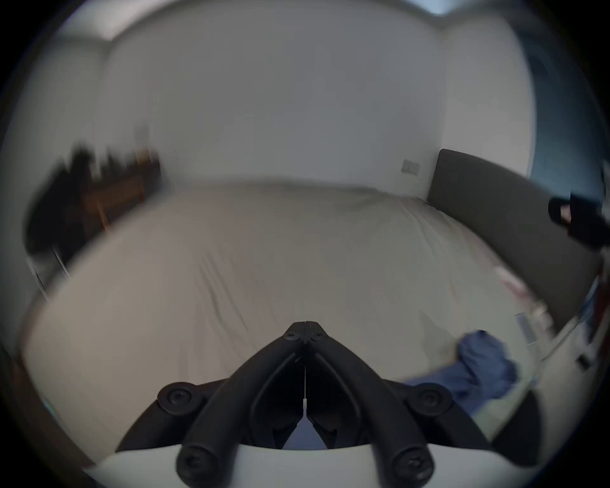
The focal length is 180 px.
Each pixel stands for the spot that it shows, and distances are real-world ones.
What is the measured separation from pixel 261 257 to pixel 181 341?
0.279m

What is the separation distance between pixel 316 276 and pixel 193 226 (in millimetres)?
474

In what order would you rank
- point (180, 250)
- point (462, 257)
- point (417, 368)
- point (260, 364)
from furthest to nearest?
point (462, 257), point (180, 250), point (417, 368), point (260, 364)

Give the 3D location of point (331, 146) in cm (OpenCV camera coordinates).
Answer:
(18.2, -68.5, 112.8)

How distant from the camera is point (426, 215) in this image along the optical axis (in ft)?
2.937

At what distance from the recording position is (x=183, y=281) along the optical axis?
350mm

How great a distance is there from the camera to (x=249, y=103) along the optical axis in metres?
0.912

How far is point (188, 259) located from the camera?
41.6 centimetres

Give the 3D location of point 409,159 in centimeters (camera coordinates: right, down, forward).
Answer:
(83.3, -68.3, 119.4)

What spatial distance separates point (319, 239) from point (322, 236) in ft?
0.065

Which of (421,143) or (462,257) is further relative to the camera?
(421,143)

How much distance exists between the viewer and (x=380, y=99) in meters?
0.942

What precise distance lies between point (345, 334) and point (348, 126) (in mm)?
1260

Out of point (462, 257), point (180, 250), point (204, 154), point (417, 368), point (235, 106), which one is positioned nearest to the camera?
point (417, 368)

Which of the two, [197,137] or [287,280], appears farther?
[197,137]

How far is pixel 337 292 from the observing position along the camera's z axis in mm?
378

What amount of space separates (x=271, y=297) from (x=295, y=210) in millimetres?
456

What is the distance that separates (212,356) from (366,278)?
369 millimetres

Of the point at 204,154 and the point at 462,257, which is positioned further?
the point at 204,154

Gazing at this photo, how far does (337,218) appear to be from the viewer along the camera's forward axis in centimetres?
70.8

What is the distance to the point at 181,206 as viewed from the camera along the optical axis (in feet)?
2.364

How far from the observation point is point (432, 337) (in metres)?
0.281

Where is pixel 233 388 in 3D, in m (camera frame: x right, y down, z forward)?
(-0.026, 0.052, 0.048)
